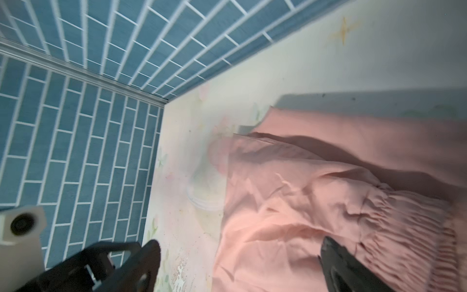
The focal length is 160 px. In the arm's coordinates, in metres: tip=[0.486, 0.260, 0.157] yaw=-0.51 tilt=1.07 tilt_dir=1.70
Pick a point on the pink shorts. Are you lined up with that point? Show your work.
Pink shorts: at (303, 202)
Where the gripper would land, going straight down: (311, 229)
Offset right in the image ≈ -0.004 m
Offset up in the image ≈ 0.024 m
Image right, in the arm's axes = (cos(yaw), sin(yaw)) = (cos(-0.51), sin(-0.51)) = (0.873, -0.488)
Image up, in the arm's axes = (-sin(yaw), cos(yaw)) = (0.488, 0.873)
Move = offset right × image right + offset up × image up = -0.004 × (0.873, -0.488) + 0.024 × (0.488, 0.873) = (0.008, 0.023) m
New position = tip + move = (0.486, 0.260) + (0.008, 0.023) = (0.494, 0.283) m
Distance to move = √(0.008² + 0.023²) = 0.024 m
Lined up (within 0.02 m)? 0.024 ≥ 0.02, so no
